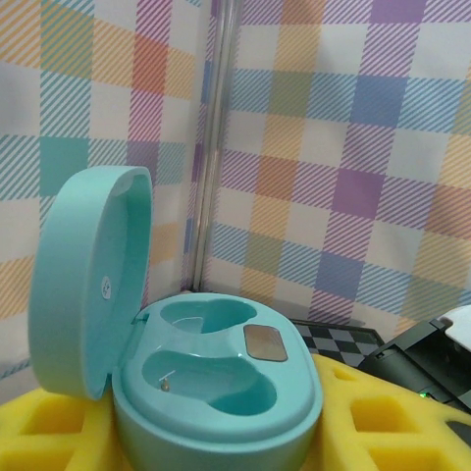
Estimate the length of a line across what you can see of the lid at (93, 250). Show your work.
Real size: about 3.8 cm
Endpoints: (69, 395), (107, 167)
Size in pixels = sqrt((107 - 69)^2 + (395 - 167)^2) = 231 px
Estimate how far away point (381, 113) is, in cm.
71.7
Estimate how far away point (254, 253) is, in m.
0.91
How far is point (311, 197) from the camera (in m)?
0.81
